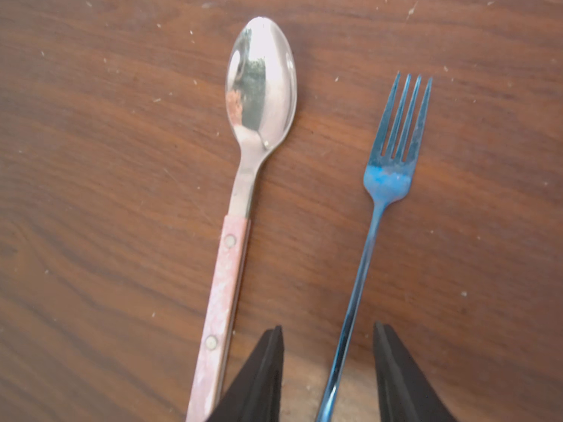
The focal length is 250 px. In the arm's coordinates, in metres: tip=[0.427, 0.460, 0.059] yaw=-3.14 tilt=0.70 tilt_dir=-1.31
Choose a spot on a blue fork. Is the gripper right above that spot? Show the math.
Blue fork: at (390, 172)
Where the gripper would land: (330, 324)
Offset right in the picture ≈ 0.030 m
Offset up in the picture ≈ 0.068 m
Picture right, in the arm's axes = (cos(yaw), sin(yaw)) = (cos(-3.14), sin(-3.14)) = (-1.000, -0.002)
Picture up, in the arm's axes = (-sin(yaw), cos(yaw)) = (0.002, -1.000)
Move = offset right × picture right + offset up × picture up = 0.030 × (-1.000, -0.002) + 0.068 × (0.002, -1.000) = (-0.030, -0.068) m
Target = tip + move = (0.427, 0.460) + (-0.030, -0.068) = (0.397, 0.392) m
Distance to move = √((-0.030)² + (-0.068)²) = 0.074 m
Lined up (within 0.02 m)? 0.074 ≥ 0.02, so no
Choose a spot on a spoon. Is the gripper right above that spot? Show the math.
Spoon: at (262, 71)
Where the gripper would land: (330, 324)
Offset right in the picture ≈ -0.031 m
Offset up in the picture ≈ 0.114 m
Picture right, in the arm's axes = (cos(yaw), sin(yaw)) = (cos(-3.14), sin(-3.14)) = (-1.000, -0.002)
Picture up, in the arm's axes = (-sin(yaw), cos(yaw)) = (0.002, -1.000)
Move = offset right × picture right + offset up × picture up = -0.031 × (-1.000, -0.002) + 0.114 × (0.002, -1.000) = (0.031, -0.114) m
Target = tip + move = (0.427, 0.460) + (0.031, -0.114) = (0.458, 0.346) m
Distance to move = √(0.031² + (-0.114)²) = 0.118 m
Lined up (within 0.02 m)? 0.118 ≥ 0.02, so no
